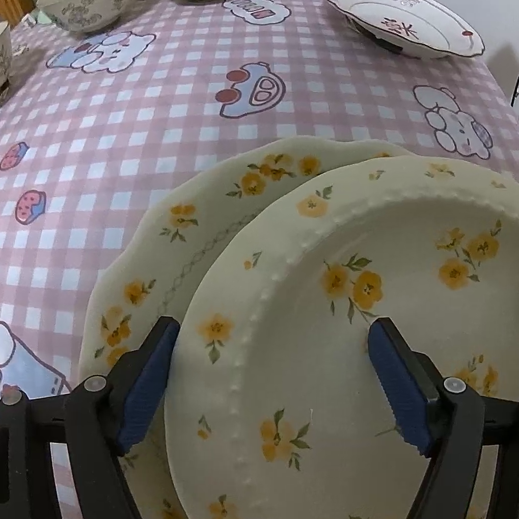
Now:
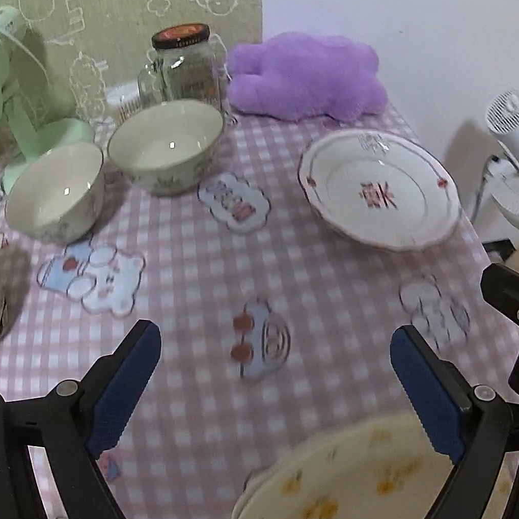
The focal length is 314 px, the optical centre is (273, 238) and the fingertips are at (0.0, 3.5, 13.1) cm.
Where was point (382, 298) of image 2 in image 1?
[393, 86]
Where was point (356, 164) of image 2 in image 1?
[383, 6]
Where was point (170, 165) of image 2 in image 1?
out of view
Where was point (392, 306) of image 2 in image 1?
[404, 95]
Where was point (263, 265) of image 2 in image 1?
[271, 43]
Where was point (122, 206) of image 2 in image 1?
[147, 12]
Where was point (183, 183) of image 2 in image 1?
out of view
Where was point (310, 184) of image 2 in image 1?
out of view
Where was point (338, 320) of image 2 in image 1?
[342, 89]
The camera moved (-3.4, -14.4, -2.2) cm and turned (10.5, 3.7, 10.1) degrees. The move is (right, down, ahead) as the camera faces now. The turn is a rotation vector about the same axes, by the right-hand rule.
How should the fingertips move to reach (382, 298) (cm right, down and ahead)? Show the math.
Match in image 1: (393, 86)
Lens distortion: too large to triangulate
Estimated depth ~ 26.1 cm
Right of the camera ~ 9.5 cm
Down from the camera ~ 5.3 cm
Offset = (right, down, depth) - fingertips = (9.5, 5.3, 26.1) - (0.0, 3.5, 13.1) = (9.5, 1.8, 13.0) cm
Between the fingers? no
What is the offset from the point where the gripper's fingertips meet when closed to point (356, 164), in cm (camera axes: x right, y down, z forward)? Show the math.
Match in image 1: (383, 6)
Lens distortion: too large to triangulate
Estimated depth ~ 34.8 cm
Right of the camera ~ 9.6 cm
Down from the camera ~ -8.6 cm
Offset = (right, down, depth) - fingertips = (9.6, -8.6, 34.8) - (0.0, 3.5, 13.1) = (9.6, -12.1, 21.7) cm
Between the fingers? no
